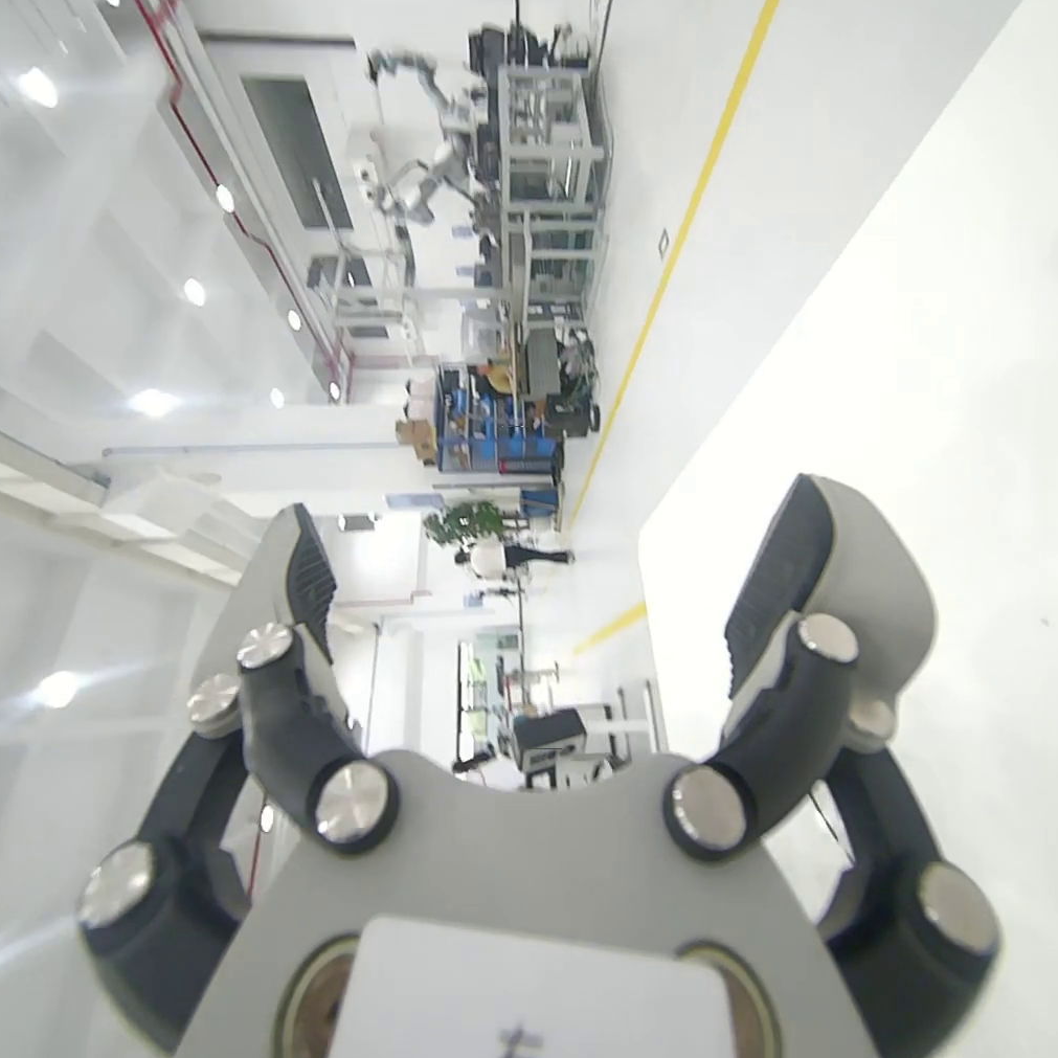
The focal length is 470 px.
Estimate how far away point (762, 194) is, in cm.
161.1
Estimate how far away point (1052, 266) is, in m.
0.207
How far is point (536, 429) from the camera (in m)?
5.332
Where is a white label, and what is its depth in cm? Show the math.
Pixel: (432, 991)
Endpoints: (347, 989), (724, 989)
Size in the image = 724 − 347 = 377 px
True size ≈ 3.7 cm
Depth = focal length × true size / size in the image = 470 × 3.7 / 377 = 4.6 cm
